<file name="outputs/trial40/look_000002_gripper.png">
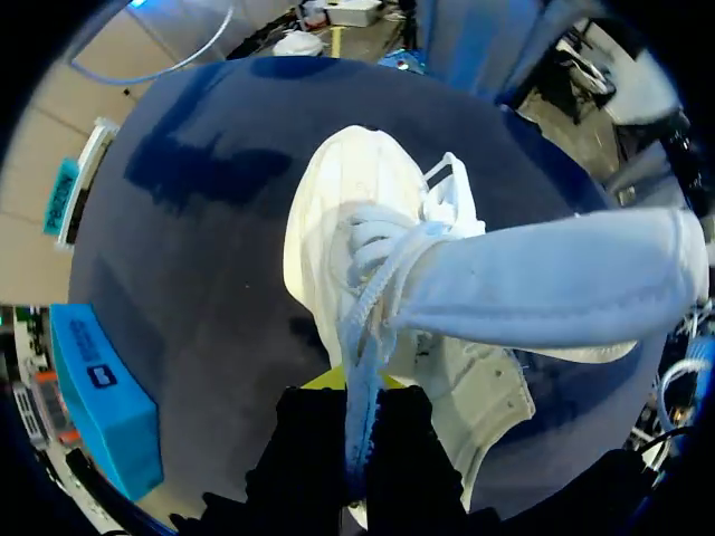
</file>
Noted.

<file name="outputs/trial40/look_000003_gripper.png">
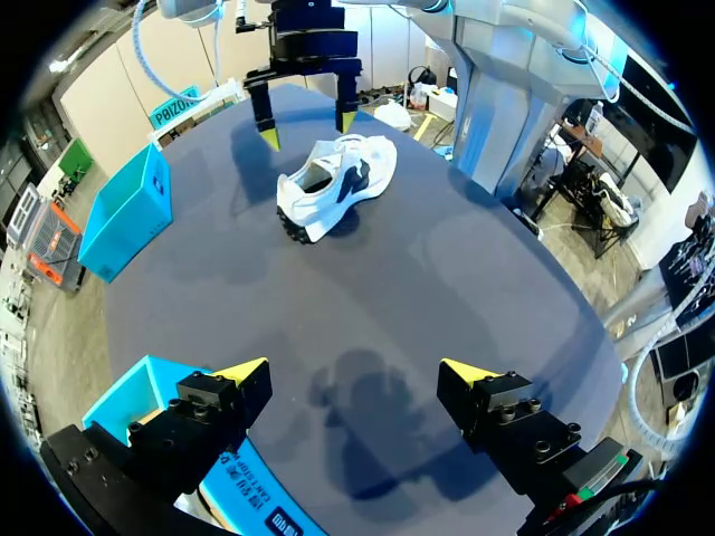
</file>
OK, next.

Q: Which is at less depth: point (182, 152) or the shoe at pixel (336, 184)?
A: the shoe at pixel (336, 184)
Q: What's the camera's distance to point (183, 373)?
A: 23.2 cm
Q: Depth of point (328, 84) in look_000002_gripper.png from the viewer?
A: 25.3 cm
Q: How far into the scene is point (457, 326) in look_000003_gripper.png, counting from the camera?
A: 32.6 cm
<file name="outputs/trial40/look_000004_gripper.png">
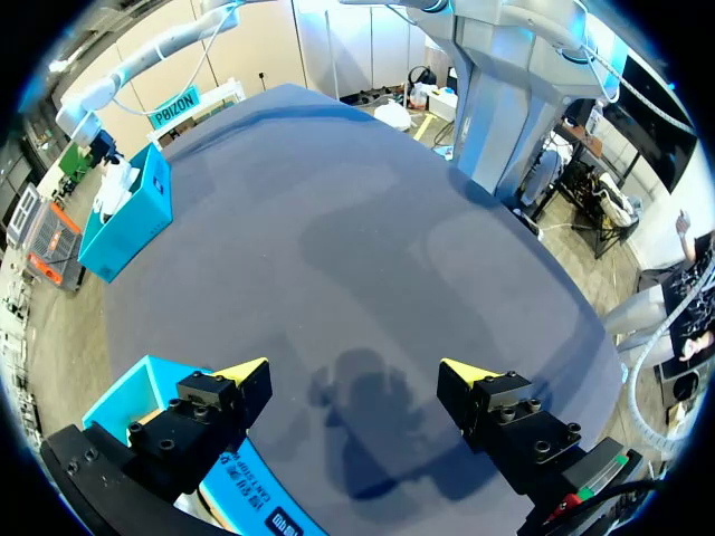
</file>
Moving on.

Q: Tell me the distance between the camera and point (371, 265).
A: 37.9 cm
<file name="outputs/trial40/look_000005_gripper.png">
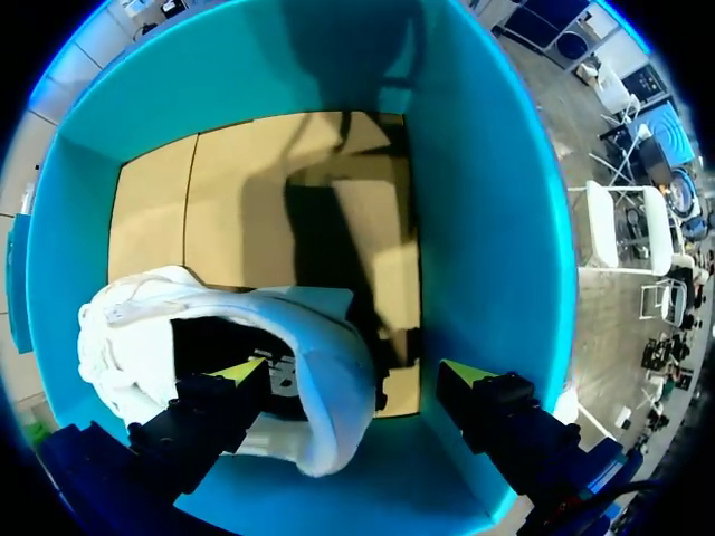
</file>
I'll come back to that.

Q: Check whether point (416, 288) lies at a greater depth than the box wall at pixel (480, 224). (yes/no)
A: yes
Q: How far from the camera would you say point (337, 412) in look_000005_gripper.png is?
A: 7.0 cm
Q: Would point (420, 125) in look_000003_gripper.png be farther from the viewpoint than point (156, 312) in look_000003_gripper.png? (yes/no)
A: yes
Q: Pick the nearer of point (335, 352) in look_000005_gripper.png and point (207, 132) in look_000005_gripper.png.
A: point (335, 352) in look_000005_gripper.png
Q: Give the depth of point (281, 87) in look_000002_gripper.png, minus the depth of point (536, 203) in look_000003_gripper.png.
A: -109.3 cm
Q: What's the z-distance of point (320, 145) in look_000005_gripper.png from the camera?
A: 18.5 cm
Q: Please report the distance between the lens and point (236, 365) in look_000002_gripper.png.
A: 23.6 cm
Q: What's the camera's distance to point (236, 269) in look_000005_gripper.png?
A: 17.9 cm
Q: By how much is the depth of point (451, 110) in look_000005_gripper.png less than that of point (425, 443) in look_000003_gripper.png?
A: 15.1 cm
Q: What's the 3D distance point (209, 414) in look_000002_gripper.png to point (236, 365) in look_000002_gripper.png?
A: 10.5 cm
